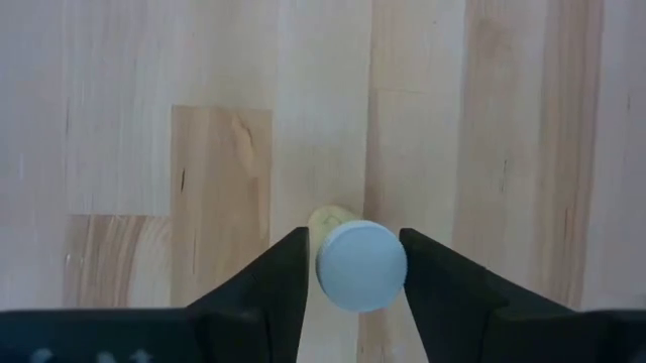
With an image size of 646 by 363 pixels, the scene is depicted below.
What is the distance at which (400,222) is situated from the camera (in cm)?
15.5

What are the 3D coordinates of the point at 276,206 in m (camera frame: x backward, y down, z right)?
(-0.146, 0.010, -0.022)

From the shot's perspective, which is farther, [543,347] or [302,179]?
[302,179]

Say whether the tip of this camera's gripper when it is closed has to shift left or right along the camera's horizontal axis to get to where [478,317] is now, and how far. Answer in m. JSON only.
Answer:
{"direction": "right", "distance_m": 0.018}

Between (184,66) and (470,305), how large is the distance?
136mm

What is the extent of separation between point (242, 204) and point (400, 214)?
2.86 inches

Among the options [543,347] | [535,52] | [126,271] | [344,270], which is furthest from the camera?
[535,52]

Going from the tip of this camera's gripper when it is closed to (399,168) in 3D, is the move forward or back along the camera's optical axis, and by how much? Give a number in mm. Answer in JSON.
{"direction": "forward", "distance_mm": 44}

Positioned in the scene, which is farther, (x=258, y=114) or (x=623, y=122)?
(x=623, y=122)

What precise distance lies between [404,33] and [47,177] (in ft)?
0.54

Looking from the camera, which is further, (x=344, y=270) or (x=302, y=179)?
(x=302, y=179)

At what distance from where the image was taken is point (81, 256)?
0.14 m

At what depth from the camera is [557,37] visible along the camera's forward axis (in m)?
0.16

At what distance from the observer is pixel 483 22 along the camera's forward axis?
0.509 ft

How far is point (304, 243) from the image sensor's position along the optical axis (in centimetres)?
9.3

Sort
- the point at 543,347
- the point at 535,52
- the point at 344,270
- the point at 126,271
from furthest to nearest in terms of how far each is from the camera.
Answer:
the point at 535,52, the point at 126,271, the point at 344,270, the point at 543,347

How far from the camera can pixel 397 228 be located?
15.5cm

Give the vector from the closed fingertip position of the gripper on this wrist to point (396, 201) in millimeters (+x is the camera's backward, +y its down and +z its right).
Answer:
(-45, -11, 23)

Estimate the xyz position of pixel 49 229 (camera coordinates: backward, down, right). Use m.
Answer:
(-0.133, 0.018, -0.113)

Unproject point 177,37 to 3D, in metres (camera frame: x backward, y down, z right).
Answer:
(-0.135, -0.061, -0.062)

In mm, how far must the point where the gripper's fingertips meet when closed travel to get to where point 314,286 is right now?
52

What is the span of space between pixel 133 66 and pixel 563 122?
203 mm

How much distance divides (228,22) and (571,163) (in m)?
0.18

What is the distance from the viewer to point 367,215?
15.3cm

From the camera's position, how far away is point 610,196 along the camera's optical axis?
0.17 metres

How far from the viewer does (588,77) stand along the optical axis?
0.17 metres

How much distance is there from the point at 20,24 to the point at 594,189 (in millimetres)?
272
